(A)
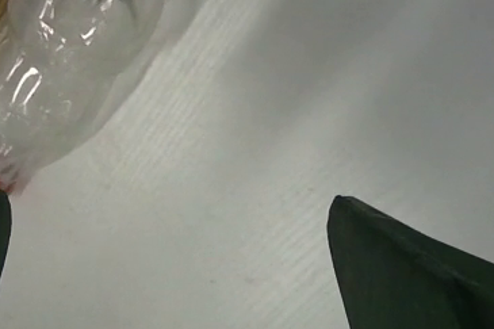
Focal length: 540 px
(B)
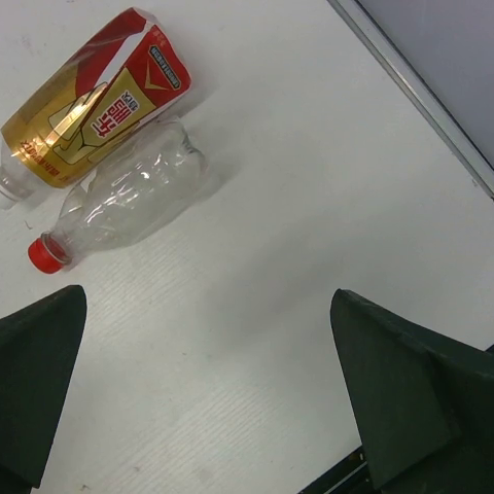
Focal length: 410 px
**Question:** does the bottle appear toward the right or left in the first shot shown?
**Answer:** left

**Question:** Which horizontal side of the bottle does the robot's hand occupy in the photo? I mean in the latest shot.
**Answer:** right

